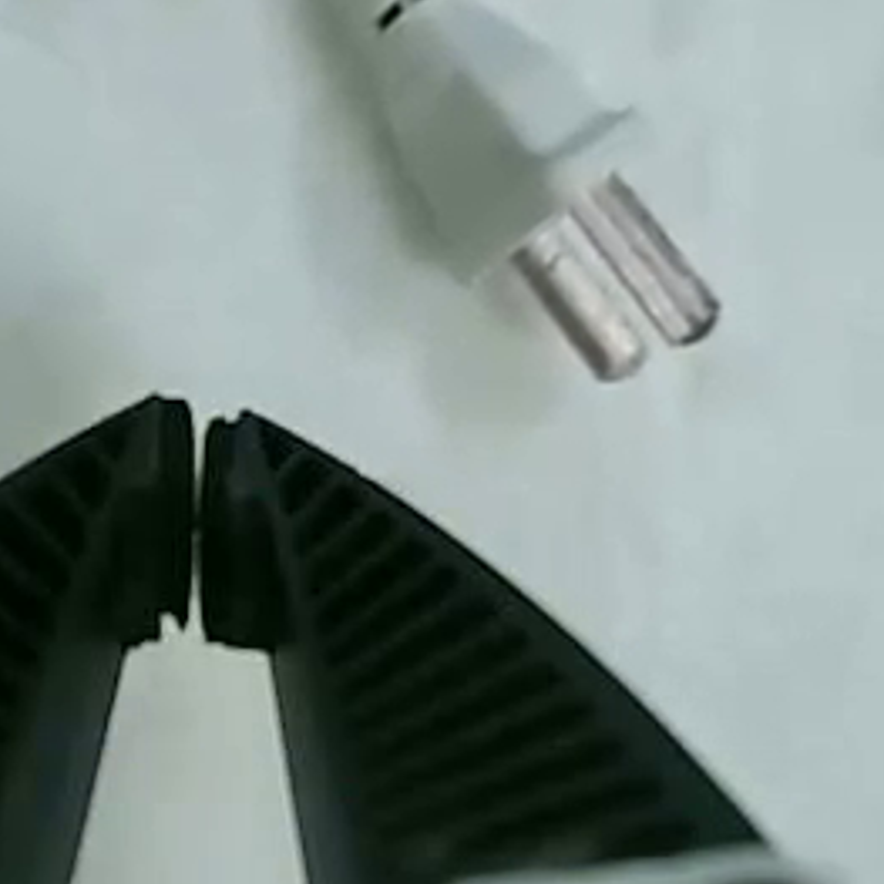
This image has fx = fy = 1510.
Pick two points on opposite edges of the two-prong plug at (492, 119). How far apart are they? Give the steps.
Actual size ≈ 1.8 cm
Opposite edges: (403, 163), (576, 79)
Size in pixels = √((576 - 403)² + (163 - 79)²) = 192 px
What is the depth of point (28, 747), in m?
0.090
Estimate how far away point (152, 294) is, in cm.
14.3
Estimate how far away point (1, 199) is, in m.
0.124
